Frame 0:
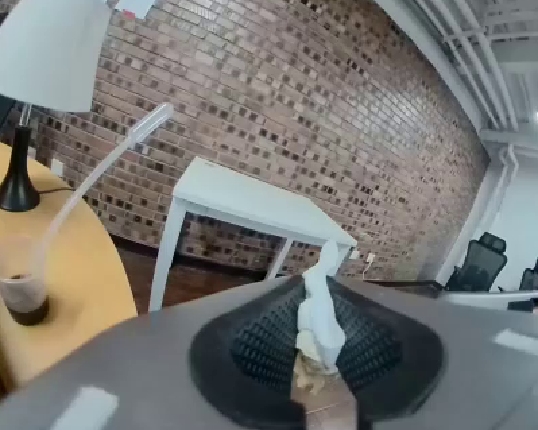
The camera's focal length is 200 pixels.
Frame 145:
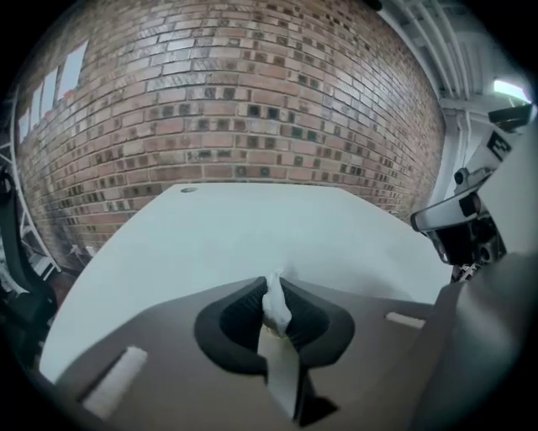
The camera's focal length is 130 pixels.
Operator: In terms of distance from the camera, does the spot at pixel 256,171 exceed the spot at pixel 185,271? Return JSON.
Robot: {"answer": true}
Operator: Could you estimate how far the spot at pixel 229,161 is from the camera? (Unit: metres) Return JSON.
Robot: {"answer_m": 0.46}
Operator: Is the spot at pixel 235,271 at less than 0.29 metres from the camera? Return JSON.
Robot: {"answer": true}
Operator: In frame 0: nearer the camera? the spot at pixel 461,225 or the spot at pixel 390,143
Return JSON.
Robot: {"answer": "spot at pixel 390,143"}
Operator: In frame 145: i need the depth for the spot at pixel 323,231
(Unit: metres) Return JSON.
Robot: {"answer_m": 0.25}
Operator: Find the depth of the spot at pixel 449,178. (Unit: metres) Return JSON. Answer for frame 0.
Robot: {"answer_m": 1.82}
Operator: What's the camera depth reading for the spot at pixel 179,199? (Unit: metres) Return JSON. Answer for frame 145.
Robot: {"answer_m": 0.31}
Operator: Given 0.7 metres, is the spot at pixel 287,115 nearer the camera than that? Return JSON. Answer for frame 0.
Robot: {"answer": false}
